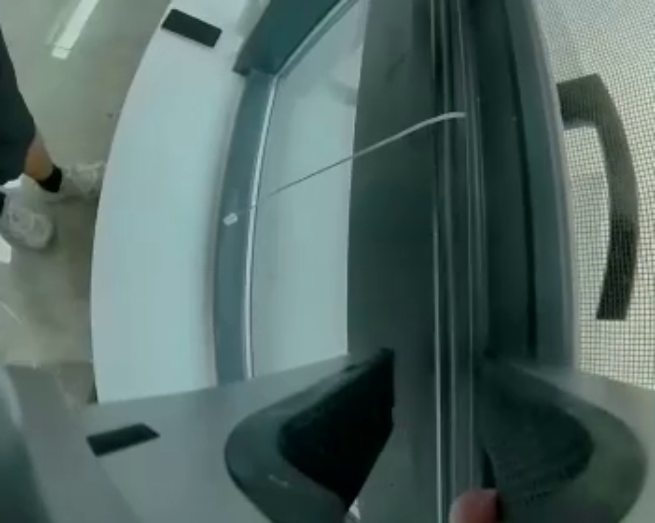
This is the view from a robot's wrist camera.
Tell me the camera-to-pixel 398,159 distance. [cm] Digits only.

13.1

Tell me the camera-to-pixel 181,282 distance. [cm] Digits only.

72.2

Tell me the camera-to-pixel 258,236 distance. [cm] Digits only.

74.6

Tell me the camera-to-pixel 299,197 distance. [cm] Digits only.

56.6

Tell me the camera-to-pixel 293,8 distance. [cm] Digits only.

47.5

